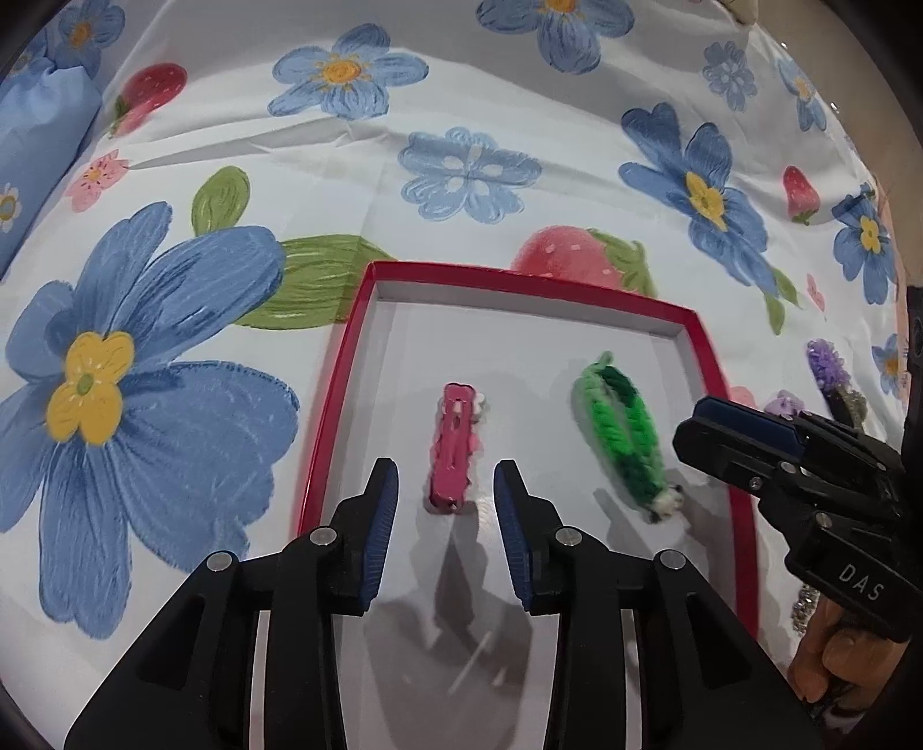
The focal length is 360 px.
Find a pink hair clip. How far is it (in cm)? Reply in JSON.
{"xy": [453, 444], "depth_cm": 15.3}
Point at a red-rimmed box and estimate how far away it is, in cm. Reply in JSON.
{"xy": [716, 369], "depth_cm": 17.0}
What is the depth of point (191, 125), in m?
0.20
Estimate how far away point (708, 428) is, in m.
0.10
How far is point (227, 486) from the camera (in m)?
0.13
